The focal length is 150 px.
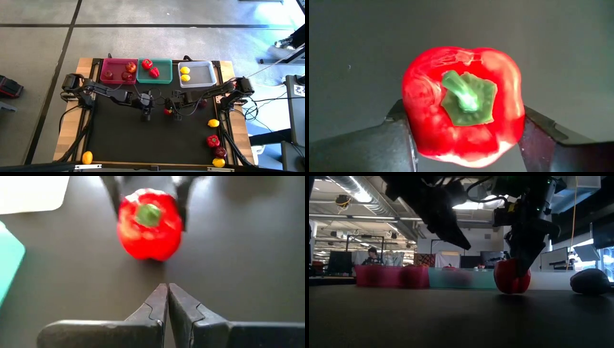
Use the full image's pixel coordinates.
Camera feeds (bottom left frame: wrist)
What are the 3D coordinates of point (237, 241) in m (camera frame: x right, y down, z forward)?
(0.126, -0.034, 0.232)

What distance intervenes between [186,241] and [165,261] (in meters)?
0.048

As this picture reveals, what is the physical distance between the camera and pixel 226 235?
23.7 centimetres

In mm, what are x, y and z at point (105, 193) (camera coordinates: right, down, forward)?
(-93, -133, 292)

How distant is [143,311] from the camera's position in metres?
0.066

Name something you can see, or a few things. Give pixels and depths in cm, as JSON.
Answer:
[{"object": "pepper", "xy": [150, 224], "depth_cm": 16.5}]

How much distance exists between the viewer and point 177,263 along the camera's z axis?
0.219 metres

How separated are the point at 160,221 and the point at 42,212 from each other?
242mm

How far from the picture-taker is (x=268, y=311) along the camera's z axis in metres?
0.185

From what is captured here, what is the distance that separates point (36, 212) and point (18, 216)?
3.1 centimetres

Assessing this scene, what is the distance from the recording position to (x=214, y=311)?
0.189 meters

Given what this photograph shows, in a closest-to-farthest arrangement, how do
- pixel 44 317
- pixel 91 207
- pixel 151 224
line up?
pixel 151 224
pixel 44 317
pixel 91 207

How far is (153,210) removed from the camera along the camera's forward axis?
162 mm

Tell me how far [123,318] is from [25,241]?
0.210 m

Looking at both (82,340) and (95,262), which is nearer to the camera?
(82,340)

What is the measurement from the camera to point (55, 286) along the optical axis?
0.695ft

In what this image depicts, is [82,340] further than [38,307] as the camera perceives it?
No

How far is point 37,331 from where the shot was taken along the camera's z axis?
0.186m
